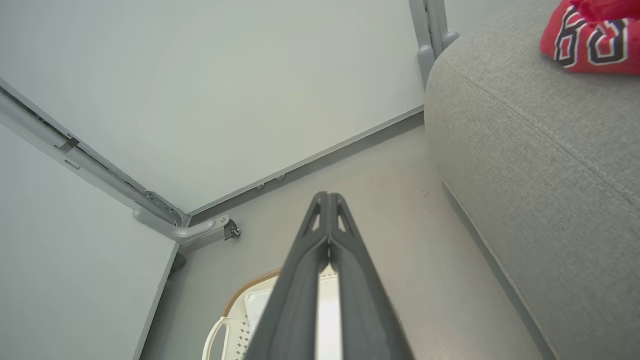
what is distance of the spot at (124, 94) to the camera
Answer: I'd say 609mm.
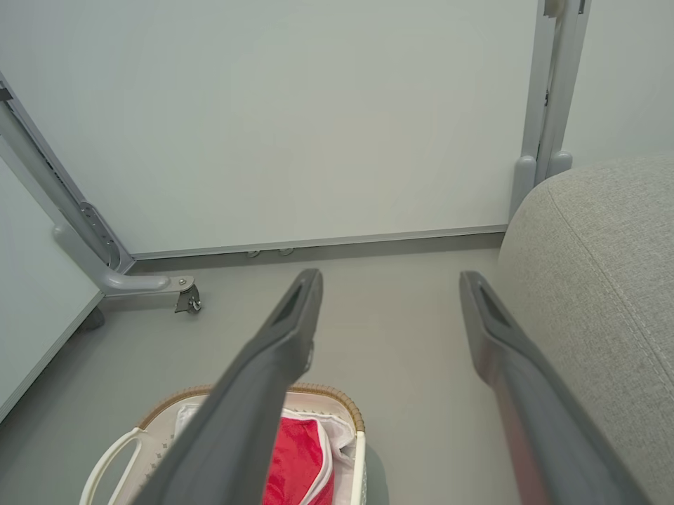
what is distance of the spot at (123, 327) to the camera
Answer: I'd say 832mm.
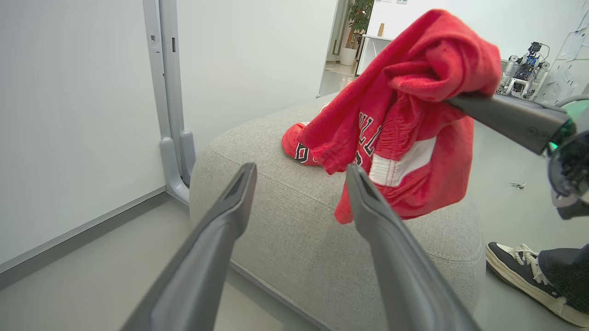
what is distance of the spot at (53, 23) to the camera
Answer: I'd say 357mm.
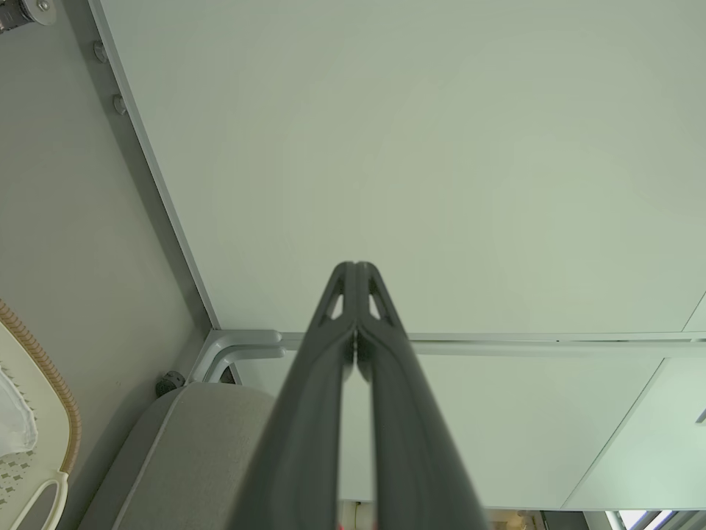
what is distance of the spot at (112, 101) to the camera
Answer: I'd say 635mm.
